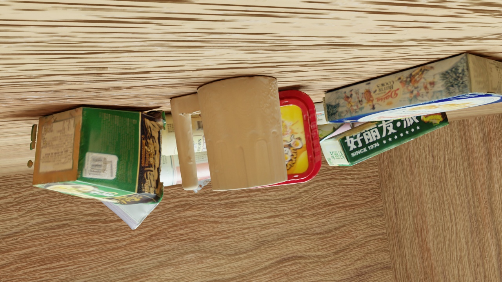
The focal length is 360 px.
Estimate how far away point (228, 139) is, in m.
0.335
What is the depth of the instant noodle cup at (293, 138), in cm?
48.2
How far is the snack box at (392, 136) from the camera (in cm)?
76.5
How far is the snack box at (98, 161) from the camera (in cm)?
41.9
